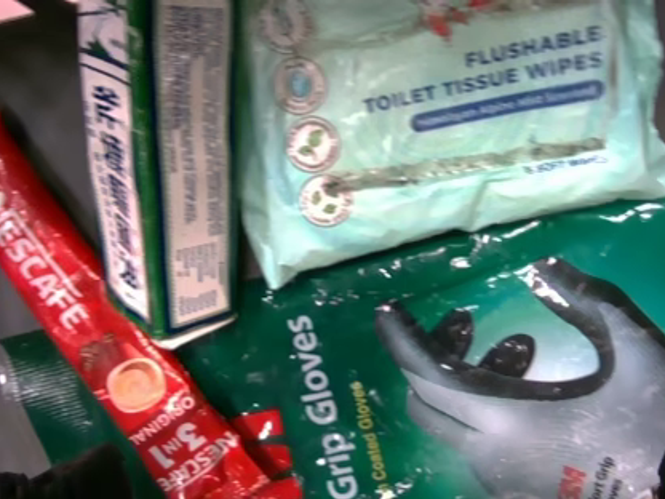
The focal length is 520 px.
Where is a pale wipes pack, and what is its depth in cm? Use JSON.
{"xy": [442, 111], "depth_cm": 14.1}
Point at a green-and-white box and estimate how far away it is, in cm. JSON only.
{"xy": [157, 160], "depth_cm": 11.9}
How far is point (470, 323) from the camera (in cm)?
16.8
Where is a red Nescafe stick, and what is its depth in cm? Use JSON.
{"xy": [77, 304], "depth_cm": 16.4}
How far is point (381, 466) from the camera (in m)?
0.177
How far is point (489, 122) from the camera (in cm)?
14.1
